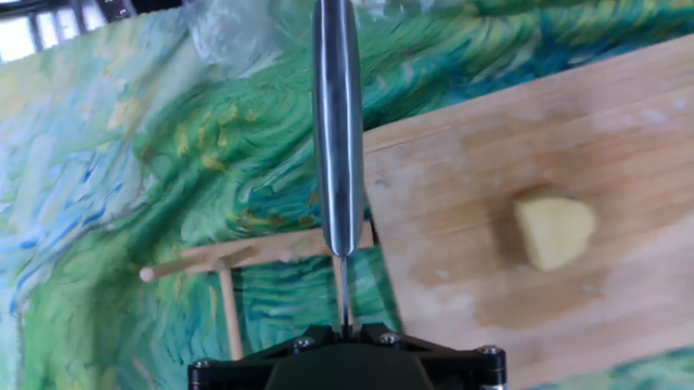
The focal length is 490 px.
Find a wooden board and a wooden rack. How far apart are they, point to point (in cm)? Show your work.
Wooden board: at (608, 130), depth ~ 38.6 cm
Wooden rack: at (228, 260), depth ~ 39.8 cm
Gap across the image ~ 32.0 cm
Depth gap = 39.8 - 38.6 = 1.2 cm
Straight-line distance = sqrt(gap across the image**2 + depth gap**2) = sqrt(32.0**2 + 1.2**2) = 32.0 cm
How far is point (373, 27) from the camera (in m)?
0.404
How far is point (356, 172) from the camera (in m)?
0.155
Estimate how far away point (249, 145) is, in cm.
41.1
